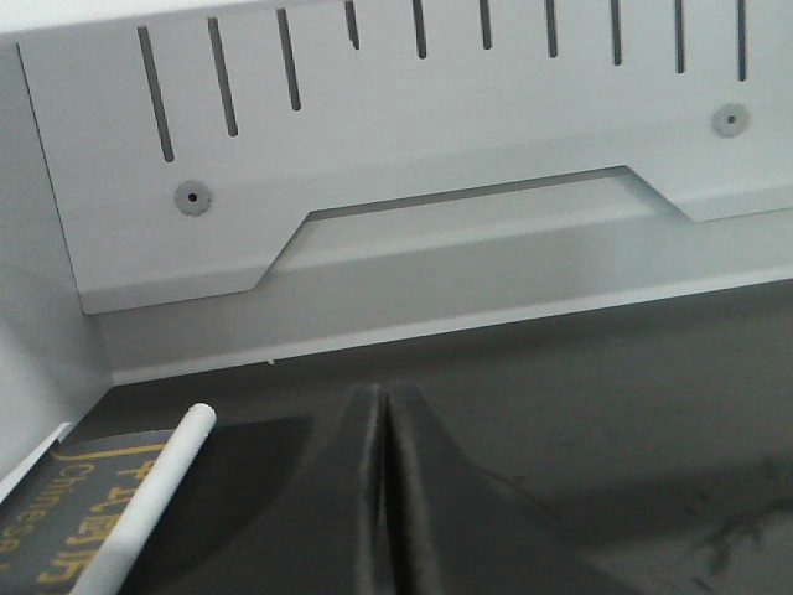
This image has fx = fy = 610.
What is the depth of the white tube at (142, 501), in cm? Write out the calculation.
Physical size: about 3.2 cm
Edges: (132, 495), (162, 514)
Apparent size = sqrt((162 - 132)^2 + (514 - 495)^2) = 36 px
Depth = focal length * physical size / apparent size = 610 * 3.2 / 36 = 54.2 cm
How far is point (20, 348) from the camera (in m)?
0.76
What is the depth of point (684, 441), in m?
0.60
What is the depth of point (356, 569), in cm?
6.2
